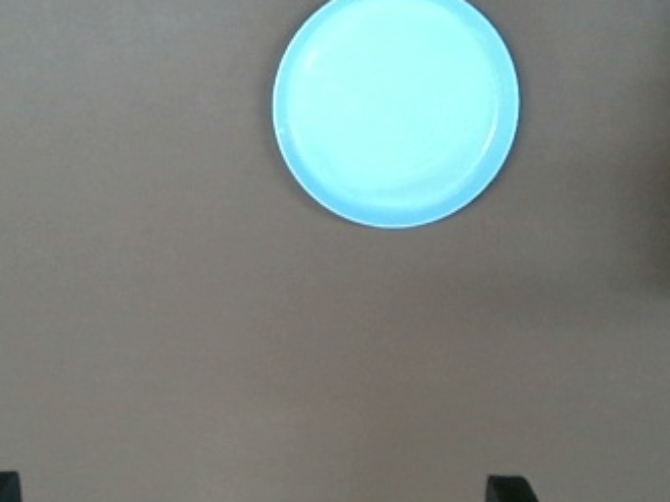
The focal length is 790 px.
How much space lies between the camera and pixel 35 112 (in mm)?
619

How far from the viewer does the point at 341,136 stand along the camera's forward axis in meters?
0.612

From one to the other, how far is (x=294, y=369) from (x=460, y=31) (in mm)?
303

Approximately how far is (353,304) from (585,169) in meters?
0.213

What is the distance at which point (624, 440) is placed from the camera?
0.666 meters

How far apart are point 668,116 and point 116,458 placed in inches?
21.11

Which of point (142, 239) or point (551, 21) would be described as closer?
point (551, 21)

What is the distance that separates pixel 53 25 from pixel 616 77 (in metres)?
0.439

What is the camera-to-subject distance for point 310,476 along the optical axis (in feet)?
2.240

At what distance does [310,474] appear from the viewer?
682 millimetres

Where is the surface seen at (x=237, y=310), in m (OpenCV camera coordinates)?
(-0.081, 0.049, 0.652)

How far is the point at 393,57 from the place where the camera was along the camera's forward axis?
0.598m

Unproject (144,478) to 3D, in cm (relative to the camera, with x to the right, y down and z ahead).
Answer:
(-16.8, 20.0, 68.8)

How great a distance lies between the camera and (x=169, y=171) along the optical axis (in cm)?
62.7

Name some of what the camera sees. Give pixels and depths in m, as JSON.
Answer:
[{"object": "blue plate", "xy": [397, 104], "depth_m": 0.606}]

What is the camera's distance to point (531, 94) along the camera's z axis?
60.7 cm

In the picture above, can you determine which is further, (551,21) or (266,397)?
(266,397)
